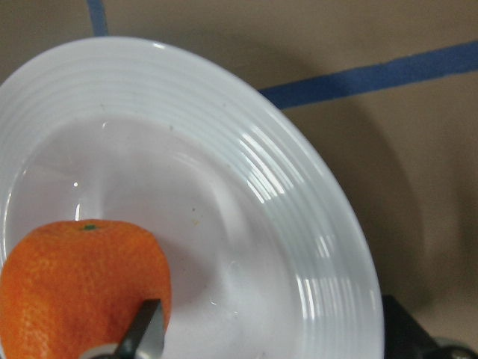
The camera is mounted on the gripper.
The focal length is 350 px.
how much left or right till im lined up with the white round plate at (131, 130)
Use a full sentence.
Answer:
The sideways correction needed to align the end effector with the white round plate at (131, 130) is 0.058m left.
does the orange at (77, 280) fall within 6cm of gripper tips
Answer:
no
